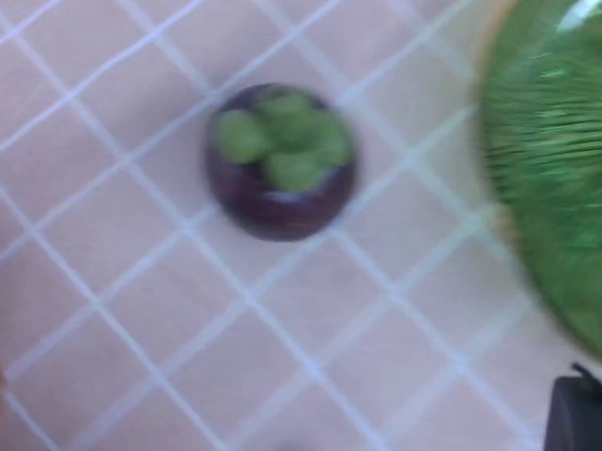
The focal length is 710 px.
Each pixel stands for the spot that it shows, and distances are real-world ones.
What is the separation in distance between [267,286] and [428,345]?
7.3 centimetres

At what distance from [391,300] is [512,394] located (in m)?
0.064

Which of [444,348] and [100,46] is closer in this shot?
[444,348]

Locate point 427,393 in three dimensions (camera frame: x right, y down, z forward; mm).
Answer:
(52, 70, 292)

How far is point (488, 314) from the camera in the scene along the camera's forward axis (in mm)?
299

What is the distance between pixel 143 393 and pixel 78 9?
0.180 meters

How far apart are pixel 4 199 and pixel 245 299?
11.3 centimetres

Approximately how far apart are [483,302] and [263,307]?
94 millimetres

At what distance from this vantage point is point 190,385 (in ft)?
0.977

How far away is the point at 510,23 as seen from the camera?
0.301 metres

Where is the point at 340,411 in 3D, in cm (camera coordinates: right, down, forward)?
(1.6, 7.7, 29.2)

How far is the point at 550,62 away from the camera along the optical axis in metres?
0.311

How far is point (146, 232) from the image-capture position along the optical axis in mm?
317

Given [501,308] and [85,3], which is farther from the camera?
[85,3]

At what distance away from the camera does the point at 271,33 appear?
341 mm

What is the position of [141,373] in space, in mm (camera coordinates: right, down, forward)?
(-65, 61, 300)

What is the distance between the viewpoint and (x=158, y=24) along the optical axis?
0.344 m

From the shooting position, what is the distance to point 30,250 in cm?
31.6

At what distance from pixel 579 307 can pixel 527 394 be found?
43 millimetres

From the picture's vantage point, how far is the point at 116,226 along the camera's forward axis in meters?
0.318

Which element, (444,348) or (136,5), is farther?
(136,5)
